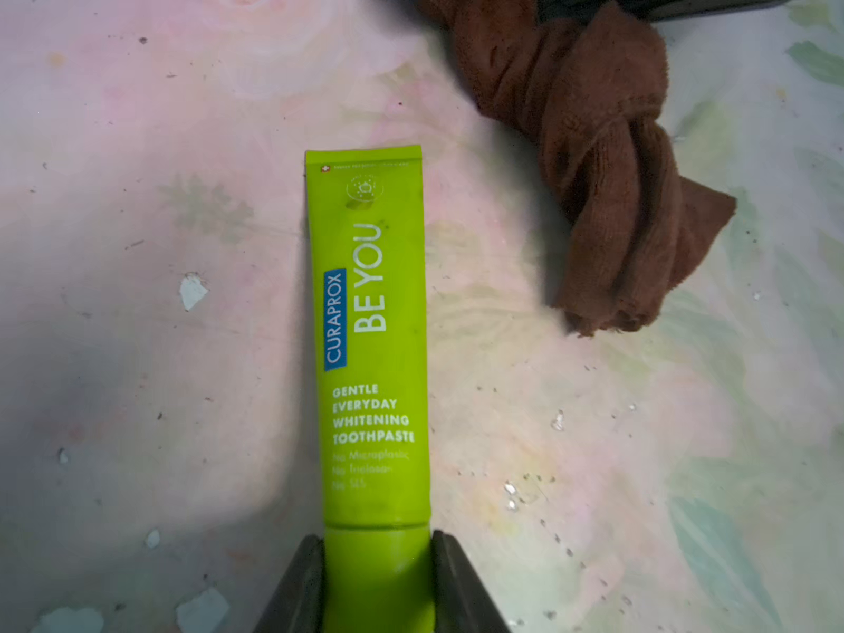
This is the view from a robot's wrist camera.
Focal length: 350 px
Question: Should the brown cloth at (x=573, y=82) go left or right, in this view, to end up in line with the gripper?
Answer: left

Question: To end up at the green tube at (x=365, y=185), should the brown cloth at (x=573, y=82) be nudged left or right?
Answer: left

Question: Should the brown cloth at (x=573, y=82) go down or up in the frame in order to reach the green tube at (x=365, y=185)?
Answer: down

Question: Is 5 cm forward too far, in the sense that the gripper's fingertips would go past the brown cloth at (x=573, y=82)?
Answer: No.

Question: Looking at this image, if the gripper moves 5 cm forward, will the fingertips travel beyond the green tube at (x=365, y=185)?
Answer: No.

